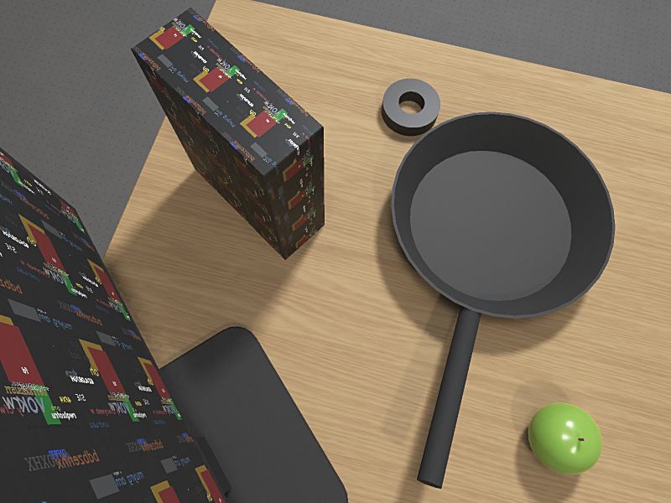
Q1. how far away is the box located at [239, 130] from the pan located at [497, 235]
In mm, please. Just the number.
A1. 329

Q2. how far away is point [258, 276] from point [166, 25]
In mm, please. Just the number.
A2. 261

Q3. how far away is point [418, 102] from point [278, 12]
In mm, please. Just the number.
A3. 231

Q4. how far away is point [341, 167] from point [252, 189]
In mm, please. Just the number.
A4. 195

Q5. distance camera the pan located at [497, 235]
In mm, please. Just the number.
A5. 558

